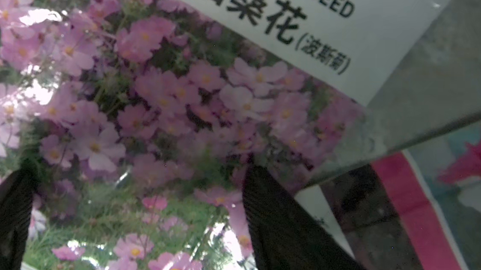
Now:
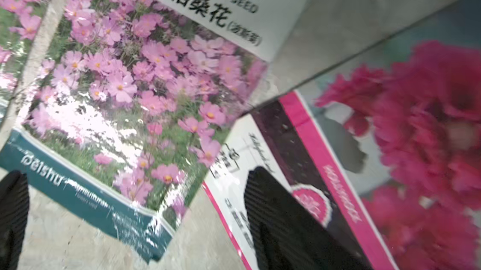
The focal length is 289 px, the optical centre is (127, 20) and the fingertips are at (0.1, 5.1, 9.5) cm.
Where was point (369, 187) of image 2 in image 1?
out of view
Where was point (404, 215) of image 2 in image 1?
out of view
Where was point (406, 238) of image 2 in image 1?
out of view
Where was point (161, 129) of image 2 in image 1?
[165, 203]
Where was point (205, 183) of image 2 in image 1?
out of view
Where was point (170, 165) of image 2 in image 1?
[178, 252]
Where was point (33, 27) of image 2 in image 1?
out of view
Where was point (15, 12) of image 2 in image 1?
out of view
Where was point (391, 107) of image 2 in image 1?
out of view
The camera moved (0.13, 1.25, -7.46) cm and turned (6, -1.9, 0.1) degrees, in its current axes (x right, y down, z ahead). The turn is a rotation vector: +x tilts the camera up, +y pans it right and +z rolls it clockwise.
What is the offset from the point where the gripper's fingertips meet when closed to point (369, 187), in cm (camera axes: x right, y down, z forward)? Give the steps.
Match in image 1: out of view, so can't triangulate
Depth by eye: about 15.1 cm
Right of the camera: about 12.6 cm
Down from the camera: about 8.2 cm
Offset = (right, down, depth) - fingertips = (12.6, 8.2, 15.1) - (0.1, 5.1, 9.5) = (12.5, 3.1, 5.6) cm
Would closing now pinch that exact spot? no
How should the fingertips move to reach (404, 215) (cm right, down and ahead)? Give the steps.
Match in image 1: out of view, so can't triangulate
Depth by eye: about 14.9 cm
Right of the camera: about 14.3 cm
Down from the camera: about 9.5 cm
Offset = (right, down, depth) - fingertips = (14.3, 9.5, 14.9) - (0.1, 5.1, 9.5) = (14.2, 4.4, 5.4) cm
Would closing now pinch that exact spot? no
